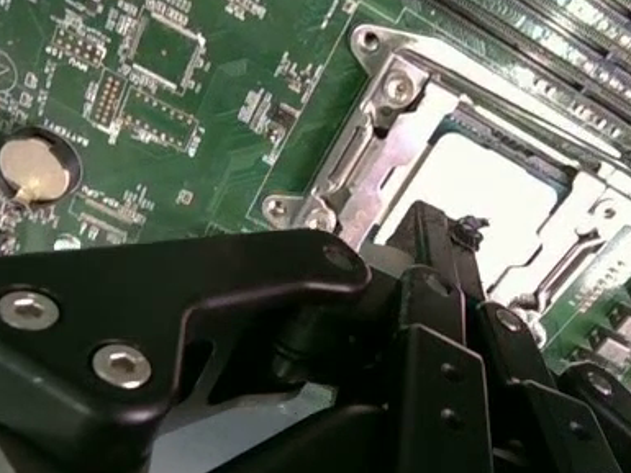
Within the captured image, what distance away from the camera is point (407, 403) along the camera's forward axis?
0.080m

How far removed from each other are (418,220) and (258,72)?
6.3cm

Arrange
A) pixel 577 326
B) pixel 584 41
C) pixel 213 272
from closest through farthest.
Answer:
pixel 213 272 < pixel 584 41 < pixel 577 326

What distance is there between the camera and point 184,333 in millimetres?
81

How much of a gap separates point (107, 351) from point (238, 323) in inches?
0.95

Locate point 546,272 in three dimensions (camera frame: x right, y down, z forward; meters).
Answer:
(0.070, 0.011, 0.190)

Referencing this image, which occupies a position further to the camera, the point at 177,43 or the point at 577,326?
the point at 577,326

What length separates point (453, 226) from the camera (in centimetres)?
15.2

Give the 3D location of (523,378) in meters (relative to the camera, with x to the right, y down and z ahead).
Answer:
(0.034, 0.023, 0.102)

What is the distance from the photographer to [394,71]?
168mm

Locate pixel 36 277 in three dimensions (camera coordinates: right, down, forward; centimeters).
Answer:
(-3.2, 0.5, 8.0)

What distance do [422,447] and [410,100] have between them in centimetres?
11.4

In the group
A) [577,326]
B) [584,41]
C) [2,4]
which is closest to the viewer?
[584,41]

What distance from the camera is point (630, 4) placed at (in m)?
0.154

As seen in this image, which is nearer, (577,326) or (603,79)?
(603,79)

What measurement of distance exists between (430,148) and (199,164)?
0.222 ft

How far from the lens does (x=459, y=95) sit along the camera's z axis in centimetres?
16.9

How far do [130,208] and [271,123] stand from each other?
5.3 cm

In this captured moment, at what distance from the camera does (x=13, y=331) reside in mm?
71

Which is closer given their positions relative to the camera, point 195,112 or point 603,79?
point 603,79

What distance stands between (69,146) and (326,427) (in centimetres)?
14.5

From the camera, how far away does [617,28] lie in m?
0.157

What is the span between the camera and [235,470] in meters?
0.072
